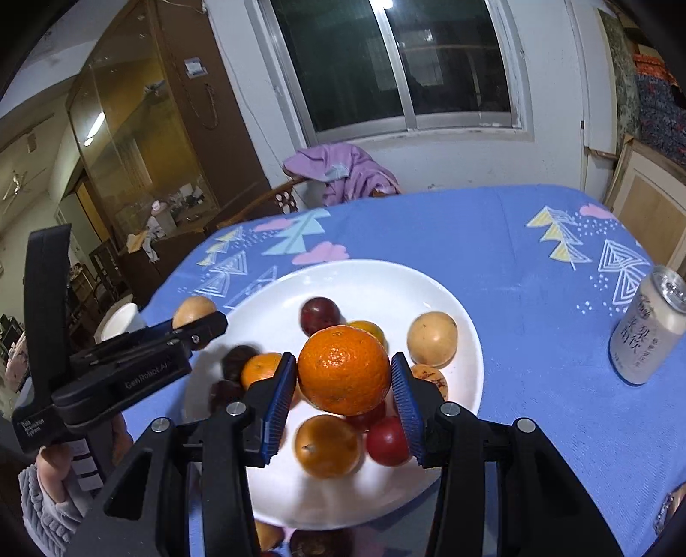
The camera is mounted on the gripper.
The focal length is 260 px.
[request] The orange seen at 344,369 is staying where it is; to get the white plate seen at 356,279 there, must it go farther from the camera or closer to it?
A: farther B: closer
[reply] B
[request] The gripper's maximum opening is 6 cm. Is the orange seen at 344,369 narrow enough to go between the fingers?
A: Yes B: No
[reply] A
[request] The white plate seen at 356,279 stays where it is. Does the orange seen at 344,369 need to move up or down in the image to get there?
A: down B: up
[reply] B
